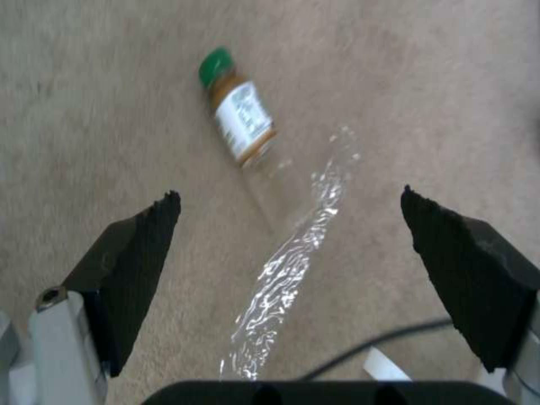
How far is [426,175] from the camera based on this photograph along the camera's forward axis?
360 mm

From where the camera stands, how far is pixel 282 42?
32.7cm

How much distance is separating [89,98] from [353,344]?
0.350m

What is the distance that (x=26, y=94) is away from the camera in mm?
267

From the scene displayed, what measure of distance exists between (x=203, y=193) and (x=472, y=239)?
0.251m

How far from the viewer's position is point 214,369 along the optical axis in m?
0.289

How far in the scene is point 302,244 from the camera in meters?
0.317

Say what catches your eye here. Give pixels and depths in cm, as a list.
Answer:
- bottle [242,118]: 26.9 cm

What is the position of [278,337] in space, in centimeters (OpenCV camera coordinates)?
(0.7, 11.5, 30.5)

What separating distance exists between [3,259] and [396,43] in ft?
1.540

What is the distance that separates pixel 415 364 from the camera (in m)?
0.339

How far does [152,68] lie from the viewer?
29.3cm

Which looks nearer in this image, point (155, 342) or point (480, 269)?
point (480, 269)

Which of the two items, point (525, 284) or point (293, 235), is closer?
point (525, 284)

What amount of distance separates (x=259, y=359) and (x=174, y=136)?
0.663 feet

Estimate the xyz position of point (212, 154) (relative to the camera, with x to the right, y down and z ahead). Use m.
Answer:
(-0.065, -0.037, 0.301)

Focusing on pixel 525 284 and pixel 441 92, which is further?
pixel 441 92

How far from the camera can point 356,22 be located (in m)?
0.351
